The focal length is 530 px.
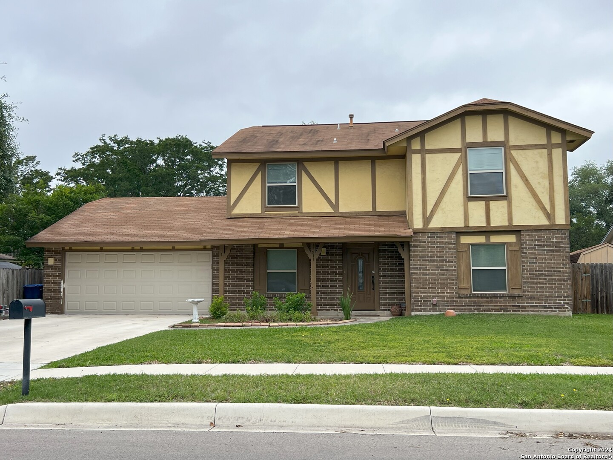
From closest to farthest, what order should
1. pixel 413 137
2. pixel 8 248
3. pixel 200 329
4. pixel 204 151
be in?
pixel 200 329 → pixel 413 137 → pixel 8 248 → pixel 204 151

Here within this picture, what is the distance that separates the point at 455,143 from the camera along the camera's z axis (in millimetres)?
15969

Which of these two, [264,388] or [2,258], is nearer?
[264,388]

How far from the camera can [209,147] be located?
153ft

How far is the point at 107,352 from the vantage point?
979 cm

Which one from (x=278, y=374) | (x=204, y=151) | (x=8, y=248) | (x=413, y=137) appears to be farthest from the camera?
(x=204, y=151)

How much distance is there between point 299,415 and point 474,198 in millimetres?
11387

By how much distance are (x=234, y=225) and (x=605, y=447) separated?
1344 centimetres

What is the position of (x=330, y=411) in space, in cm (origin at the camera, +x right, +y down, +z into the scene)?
(28, 207, 602)

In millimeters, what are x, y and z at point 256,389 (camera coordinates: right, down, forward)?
(-649, 2063, 6844)

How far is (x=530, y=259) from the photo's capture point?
1549 centimetres

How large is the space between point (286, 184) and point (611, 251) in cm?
1639

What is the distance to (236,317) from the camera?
48.0 feet

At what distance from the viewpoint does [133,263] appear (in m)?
18.3

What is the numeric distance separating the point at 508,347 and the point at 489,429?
4.24 m

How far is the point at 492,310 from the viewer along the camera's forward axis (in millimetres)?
15555

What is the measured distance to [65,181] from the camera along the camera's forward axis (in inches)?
1766

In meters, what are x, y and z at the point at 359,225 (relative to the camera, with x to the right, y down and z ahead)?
(1.65, -0.13, 16.52)

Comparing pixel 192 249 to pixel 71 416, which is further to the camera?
pixel 192 249

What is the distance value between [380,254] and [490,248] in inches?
132

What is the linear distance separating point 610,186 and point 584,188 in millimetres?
2784

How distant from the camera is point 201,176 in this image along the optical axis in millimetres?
44688
